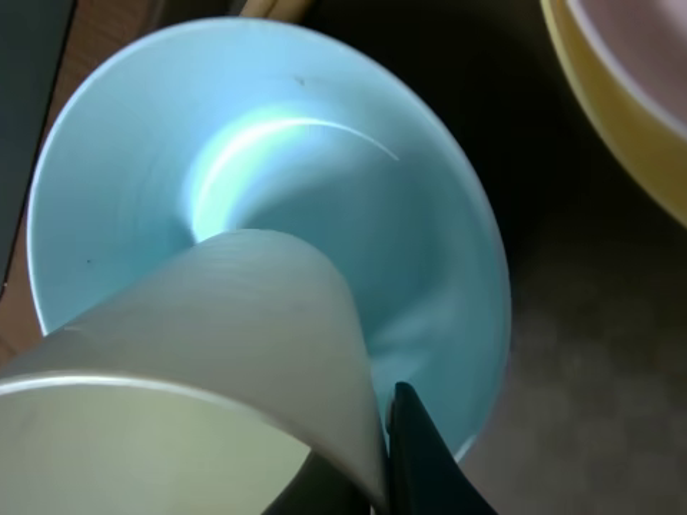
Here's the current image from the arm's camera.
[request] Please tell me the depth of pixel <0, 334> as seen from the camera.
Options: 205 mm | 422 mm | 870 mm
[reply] 205 mm
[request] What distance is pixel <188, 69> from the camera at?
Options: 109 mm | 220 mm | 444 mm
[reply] 109 mm
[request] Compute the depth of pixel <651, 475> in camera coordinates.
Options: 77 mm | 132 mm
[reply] 132 mm
